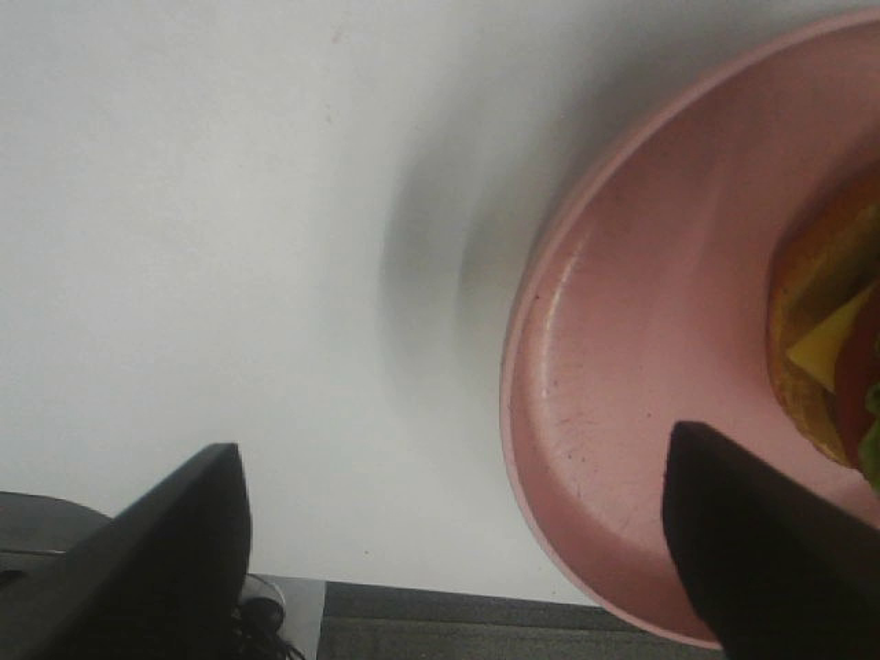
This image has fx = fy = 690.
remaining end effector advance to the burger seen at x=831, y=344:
8 cm
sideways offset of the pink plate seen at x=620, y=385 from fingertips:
right: 6 cm
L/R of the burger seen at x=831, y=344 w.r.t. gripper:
right
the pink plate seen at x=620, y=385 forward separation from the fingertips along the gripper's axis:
10 cm
